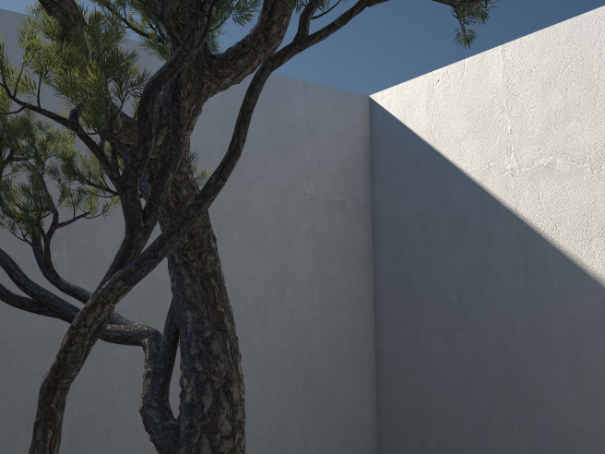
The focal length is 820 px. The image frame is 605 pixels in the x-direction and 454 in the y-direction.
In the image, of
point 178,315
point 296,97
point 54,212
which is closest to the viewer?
point 178,315

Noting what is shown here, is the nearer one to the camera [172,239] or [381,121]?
[172,239]

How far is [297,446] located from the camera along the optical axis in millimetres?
5400

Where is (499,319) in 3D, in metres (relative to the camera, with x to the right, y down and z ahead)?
(1.23, 0.58, 5.05)

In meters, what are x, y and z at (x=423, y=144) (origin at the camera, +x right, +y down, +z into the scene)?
(0.84, -0.57, 5.72)

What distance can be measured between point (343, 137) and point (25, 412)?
9.65ft

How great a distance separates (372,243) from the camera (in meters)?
6.05

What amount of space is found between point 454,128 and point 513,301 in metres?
1.25

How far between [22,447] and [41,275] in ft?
3.07

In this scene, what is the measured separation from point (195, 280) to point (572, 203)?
3.43 meters

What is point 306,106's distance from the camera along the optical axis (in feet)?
19.2

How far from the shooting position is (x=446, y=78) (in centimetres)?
560

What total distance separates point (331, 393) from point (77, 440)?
1849 millimetres

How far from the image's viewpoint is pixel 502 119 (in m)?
5.19

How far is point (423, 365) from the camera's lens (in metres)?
5.54

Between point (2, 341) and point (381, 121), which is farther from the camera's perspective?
point (381, 121)

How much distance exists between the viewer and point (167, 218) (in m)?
1.83

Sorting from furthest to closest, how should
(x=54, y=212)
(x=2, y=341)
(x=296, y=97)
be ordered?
(x=296, y=97), (x=2, y=341), (x=54, y=212)

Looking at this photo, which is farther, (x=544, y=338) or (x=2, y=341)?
(x=544, y=338)

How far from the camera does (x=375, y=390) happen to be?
5886mm

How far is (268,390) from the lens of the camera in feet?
17.5

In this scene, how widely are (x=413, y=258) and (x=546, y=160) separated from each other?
1.22 meters

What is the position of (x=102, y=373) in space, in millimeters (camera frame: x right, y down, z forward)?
(-1147, 838, 4655)
